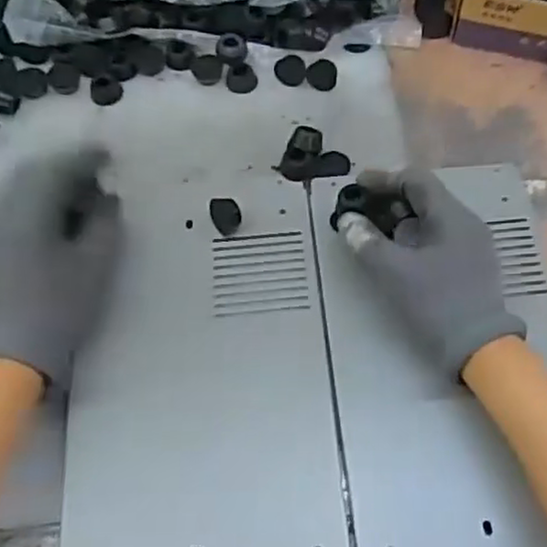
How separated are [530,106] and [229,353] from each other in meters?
0.307

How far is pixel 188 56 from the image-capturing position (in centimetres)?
56.7

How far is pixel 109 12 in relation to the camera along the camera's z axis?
557mm

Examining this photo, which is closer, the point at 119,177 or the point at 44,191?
the point at 44,191

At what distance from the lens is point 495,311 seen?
403mm

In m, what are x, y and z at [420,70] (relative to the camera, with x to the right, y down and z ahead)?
(0.118, -0.164, 0.549)

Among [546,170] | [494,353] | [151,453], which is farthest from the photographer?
[546,170]

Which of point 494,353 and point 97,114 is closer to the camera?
point 494,353

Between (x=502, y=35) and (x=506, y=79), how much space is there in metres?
0.035

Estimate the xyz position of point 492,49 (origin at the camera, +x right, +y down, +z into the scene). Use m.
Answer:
(0.177, -0.181, 0.548)

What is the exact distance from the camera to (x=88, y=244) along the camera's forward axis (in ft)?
1.411

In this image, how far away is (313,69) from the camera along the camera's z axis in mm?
540

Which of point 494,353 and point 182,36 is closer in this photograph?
point 494,353

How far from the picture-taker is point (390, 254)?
1.334ft

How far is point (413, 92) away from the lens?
1.780 feet

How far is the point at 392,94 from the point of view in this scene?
0.541m

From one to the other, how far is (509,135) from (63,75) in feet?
1.151

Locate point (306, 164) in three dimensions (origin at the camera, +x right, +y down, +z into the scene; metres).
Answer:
(0.024, -0.078, 0.493)

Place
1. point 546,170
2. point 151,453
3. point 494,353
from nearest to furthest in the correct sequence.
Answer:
1. point 494,353
2. point 151,453
3. point 546,170

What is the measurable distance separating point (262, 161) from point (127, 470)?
0.237 metres

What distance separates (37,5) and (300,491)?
1.318ft

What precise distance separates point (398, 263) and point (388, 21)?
24.6cm

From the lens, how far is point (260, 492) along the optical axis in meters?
0.406
